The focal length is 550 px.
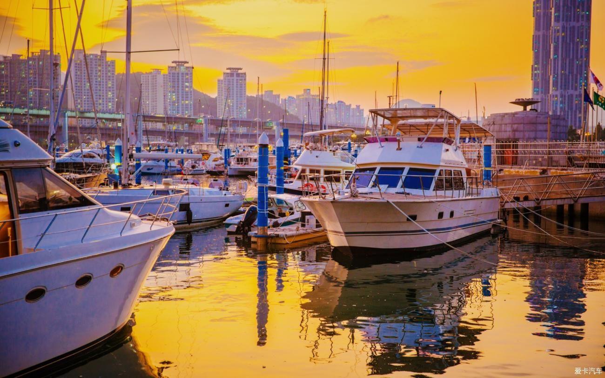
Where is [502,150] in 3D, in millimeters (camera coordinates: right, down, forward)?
(15030, -2887, 41688)

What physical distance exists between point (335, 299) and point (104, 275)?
587cm

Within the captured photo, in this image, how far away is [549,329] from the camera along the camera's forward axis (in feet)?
35.6

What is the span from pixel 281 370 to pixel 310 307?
3.64m

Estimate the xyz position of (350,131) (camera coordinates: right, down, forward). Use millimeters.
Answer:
(2631, -3196, 30578)

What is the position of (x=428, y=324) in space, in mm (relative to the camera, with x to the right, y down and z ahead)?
(2576, 2766, 11305)

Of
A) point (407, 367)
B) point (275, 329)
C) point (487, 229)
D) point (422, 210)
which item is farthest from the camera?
point (487, 229)

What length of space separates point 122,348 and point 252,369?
2.44 m

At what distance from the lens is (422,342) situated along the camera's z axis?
33.6ft

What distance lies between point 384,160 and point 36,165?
12.7 m

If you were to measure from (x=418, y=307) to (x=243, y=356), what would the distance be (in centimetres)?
482

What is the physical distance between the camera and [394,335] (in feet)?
34.7

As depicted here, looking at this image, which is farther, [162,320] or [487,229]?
[487,229]

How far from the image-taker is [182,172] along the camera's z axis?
2361 inches

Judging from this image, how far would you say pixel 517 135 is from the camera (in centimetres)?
4378

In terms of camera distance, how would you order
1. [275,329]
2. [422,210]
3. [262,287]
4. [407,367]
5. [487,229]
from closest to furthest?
[407,367] → [275,329] → [262,287] → [422,210] → [487,229]

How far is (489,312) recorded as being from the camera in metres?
12.1

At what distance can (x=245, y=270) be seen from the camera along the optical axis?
1617 cm

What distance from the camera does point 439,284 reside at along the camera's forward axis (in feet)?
48.4

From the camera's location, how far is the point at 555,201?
82.3 ft

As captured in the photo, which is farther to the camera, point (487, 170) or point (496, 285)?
point (487, 170)

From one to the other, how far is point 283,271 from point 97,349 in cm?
728

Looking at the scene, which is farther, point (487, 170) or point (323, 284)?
point (487, 170)
